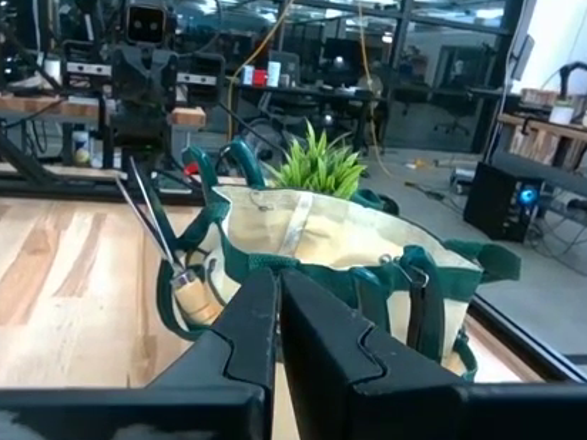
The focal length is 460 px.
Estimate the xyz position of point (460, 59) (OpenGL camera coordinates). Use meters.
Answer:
(1.747, 1.702, -5.064)

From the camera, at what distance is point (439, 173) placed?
4881 mm

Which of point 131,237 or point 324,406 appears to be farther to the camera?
point 131,237

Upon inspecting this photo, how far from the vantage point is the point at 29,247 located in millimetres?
501

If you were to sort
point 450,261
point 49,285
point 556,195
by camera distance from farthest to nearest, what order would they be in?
point 556,195
point 49,285
point 450,261

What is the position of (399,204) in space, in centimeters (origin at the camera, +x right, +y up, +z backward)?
(82.2, 12.6, -376.8)

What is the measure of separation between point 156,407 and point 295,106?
419.8cm

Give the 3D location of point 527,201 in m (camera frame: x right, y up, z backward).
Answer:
(1.574, 0.128, -3.316)

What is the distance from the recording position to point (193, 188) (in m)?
0.724

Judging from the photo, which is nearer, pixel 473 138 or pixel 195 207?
pixel 195 207

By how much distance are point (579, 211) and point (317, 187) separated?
3.424 metres

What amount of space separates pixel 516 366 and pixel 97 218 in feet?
1.702

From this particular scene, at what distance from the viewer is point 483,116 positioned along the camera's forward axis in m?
5.379

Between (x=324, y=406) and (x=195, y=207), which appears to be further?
(x=195, y=207)

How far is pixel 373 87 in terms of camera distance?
4.830 m

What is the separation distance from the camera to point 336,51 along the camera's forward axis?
15.167 ft

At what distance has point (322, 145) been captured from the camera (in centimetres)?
51.1

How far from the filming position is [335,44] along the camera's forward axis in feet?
15.084

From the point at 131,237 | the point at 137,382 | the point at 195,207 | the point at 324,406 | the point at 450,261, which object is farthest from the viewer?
the point at 195,207

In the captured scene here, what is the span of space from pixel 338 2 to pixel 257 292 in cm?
489.3

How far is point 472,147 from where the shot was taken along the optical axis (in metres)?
5.489

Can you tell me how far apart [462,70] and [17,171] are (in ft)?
17.015

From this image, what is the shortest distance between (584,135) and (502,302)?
4.407 feet
